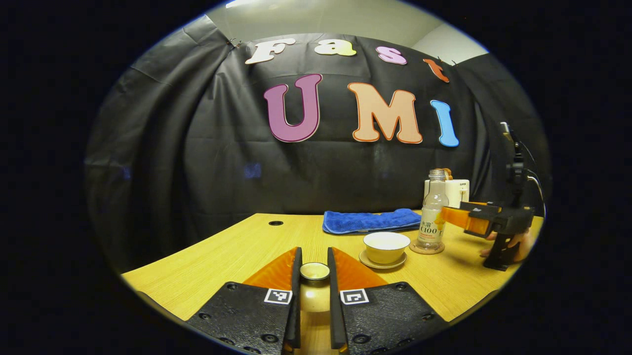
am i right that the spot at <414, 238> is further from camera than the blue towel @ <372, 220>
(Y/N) N.
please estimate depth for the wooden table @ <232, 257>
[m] Around 0.258 meters.
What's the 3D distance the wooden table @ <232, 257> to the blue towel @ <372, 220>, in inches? Around 15.4 inches.
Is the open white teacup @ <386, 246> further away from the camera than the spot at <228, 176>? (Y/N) N.
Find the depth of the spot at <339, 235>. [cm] Around 41.6 centimeters.
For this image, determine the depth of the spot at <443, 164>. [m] Around 0.564 meters.
